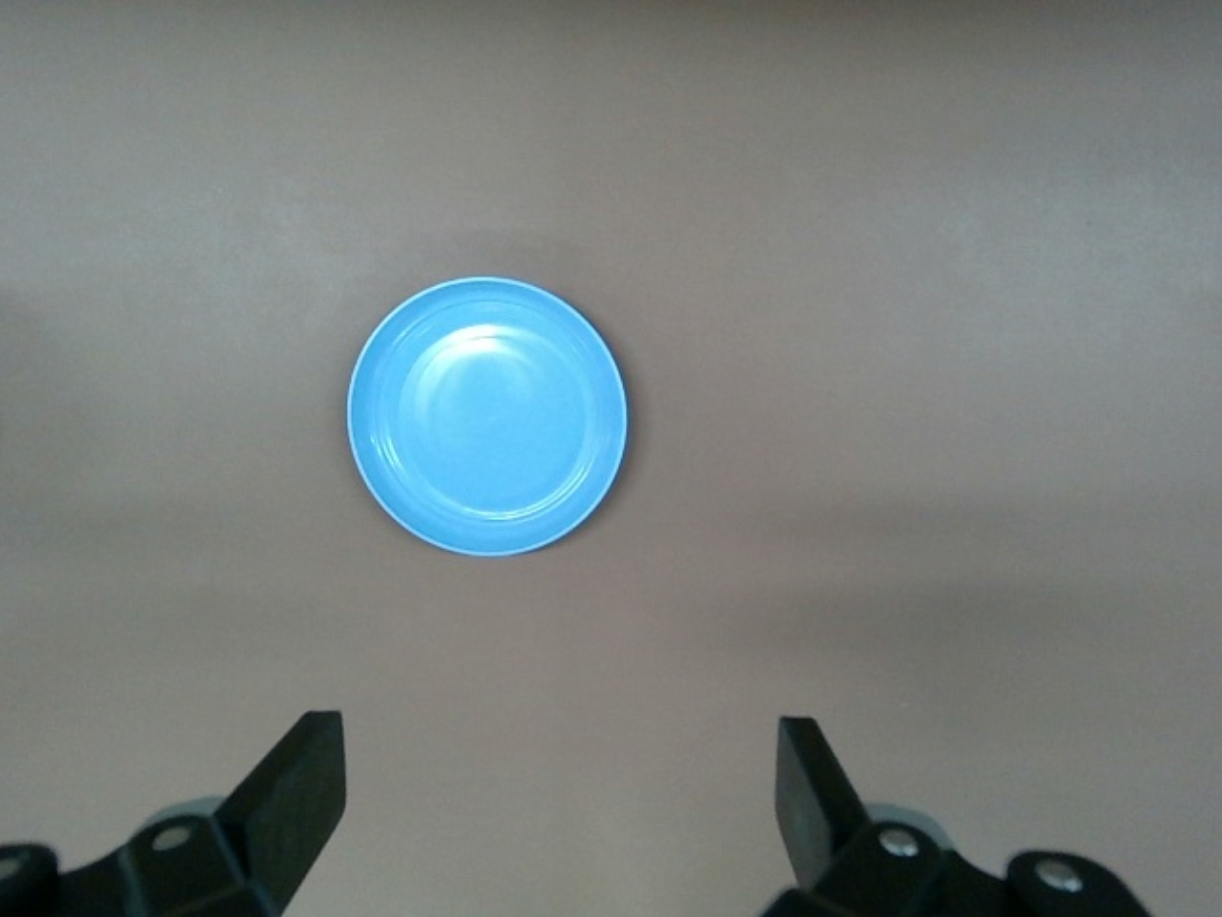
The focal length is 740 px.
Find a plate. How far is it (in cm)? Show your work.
Pixel: (485, 392)
Edge pixels: (348, 416), (627, 416)
Apparent span = 627 - 348 = 279 px
True span ≈ 20.0 cm
Depth = focal length · true span / apparent span = 740 · 20.0 / 279 = 53.0 cm
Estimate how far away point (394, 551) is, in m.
0.562
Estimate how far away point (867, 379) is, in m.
0.545
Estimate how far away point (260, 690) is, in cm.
57.8
